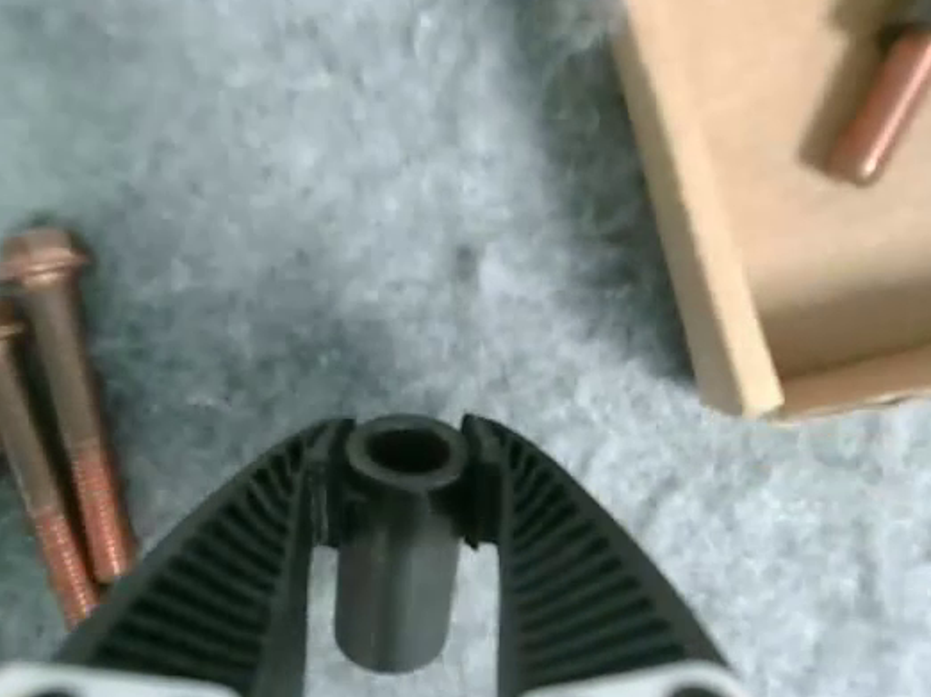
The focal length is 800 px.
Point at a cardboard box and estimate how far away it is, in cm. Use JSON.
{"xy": [830, 295], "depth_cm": 15.4}
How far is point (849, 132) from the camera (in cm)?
15.0
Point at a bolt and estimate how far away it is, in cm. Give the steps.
Position in the image: (45, 259)
Opposite edges: (31, 230), (135, 548)
Span in the image = √((135 − 31)² + (548 − 230)²) = 335 px
Real span ≈ 6.9 cm
Distance = focal length × real span ÷ span in the image = 800 × 6.9 ÷ 335 = 16.5 cm
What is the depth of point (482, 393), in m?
0.163
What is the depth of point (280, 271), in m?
0.170
